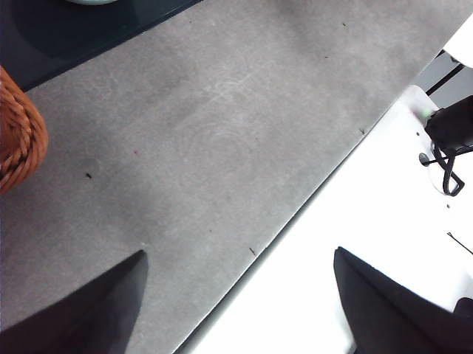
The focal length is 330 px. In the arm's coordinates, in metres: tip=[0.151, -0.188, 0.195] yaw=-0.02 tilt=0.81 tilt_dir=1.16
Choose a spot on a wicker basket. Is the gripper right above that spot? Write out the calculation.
Wicker basket: pixel (24, 134)
Where the gripper would land: (163, 287)
Error right in the image ≈ -0.105 m
Error up in the image ≈ 0.083 m
Image right, in the arm's axes = (cos(yaw), sin(yaw)) = (cos(-0.02), sin(-0.02)) = (1.000, -0.020)
Image up, in the arm's axes = (-sin(yaw), cos(yaw)) = (0.020, 1.000)
Move = error right × image right + error up × image up = -0.105 × (1.000, -0.020) + 0.083 × (0.020, 1.000) = (-0.103, 0.085) m
New position = tip + move = (0.151, -0.188) + (-0.103, 0.085) = (0.048, -0.103) m
Distance to move = √((-0.103)² + 0.085²) = 0.134 m
Lined up (within 0.02 m)? 0.134 ≥ 0.02, so no
